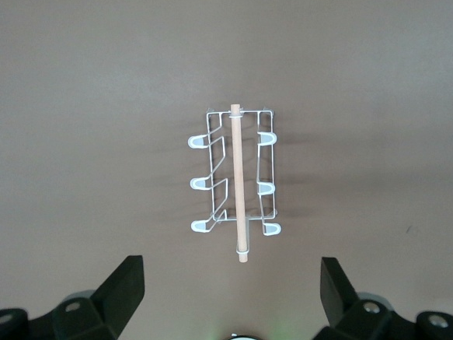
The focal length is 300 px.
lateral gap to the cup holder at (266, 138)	3.6 centimeters to the right
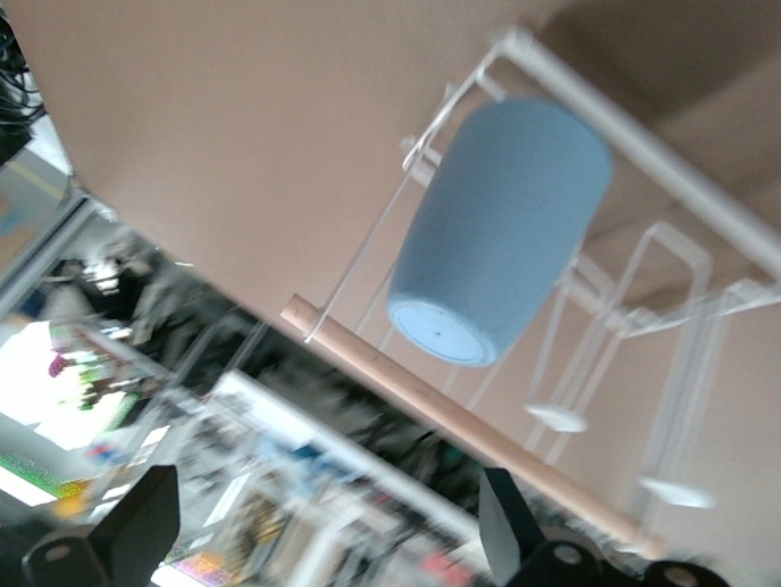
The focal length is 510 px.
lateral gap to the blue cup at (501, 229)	6.5 centimeters to the right
